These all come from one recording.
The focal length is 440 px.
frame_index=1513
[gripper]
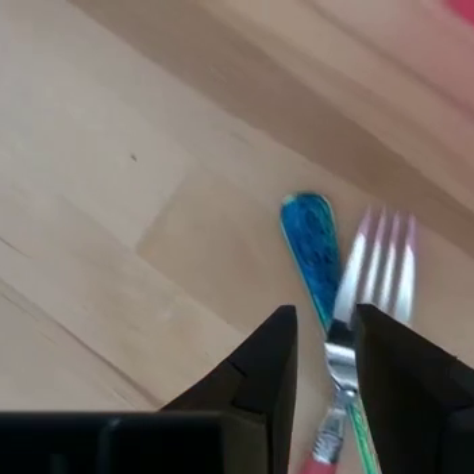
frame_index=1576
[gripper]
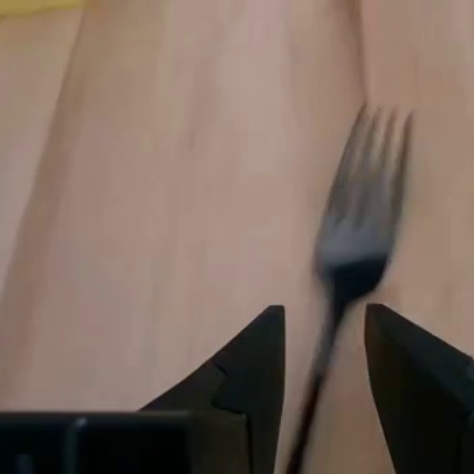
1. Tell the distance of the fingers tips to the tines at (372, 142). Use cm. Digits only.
8.9
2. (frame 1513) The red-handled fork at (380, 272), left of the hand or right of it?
right
